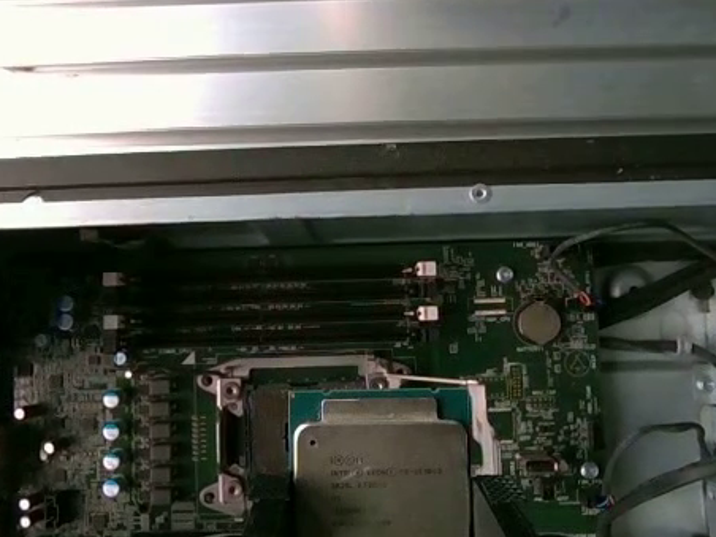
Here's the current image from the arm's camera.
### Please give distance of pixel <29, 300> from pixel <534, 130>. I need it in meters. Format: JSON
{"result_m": 0.269}

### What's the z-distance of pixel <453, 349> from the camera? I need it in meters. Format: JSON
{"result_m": 0.305}

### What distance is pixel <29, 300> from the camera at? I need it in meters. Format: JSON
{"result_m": 0.306}

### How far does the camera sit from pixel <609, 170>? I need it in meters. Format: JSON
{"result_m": 0.158}

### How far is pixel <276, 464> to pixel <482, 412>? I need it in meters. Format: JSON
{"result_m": 0.101}

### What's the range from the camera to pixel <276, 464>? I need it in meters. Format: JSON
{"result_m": 0.297}

